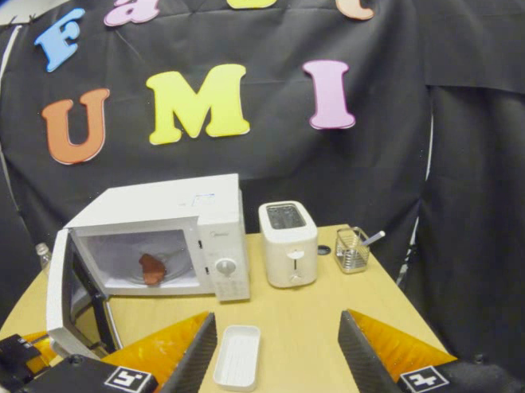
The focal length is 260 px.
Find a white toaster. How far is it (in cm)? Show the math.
Location: (285, 222)
Opposite edges: (263, 246), (317, 240)
Size in pixels = √((317 − 263)² + (246 − 240)²) = 54 px
Actual size ≈ 12.0 cm
Distance = focal length × actual size / size in pixels = 260 × 12.0 / 54 = 57.8 cm
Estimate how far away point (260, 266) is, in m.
0.688
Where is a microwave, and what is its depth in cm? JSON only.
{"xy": [158, 218], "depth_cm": 46.7}
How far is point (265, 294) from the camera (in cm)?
58.1
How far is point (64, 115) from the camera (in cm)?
63.7
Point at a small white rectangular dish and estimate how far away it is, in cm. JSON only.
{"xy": [239, 345], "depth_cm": 42.9}
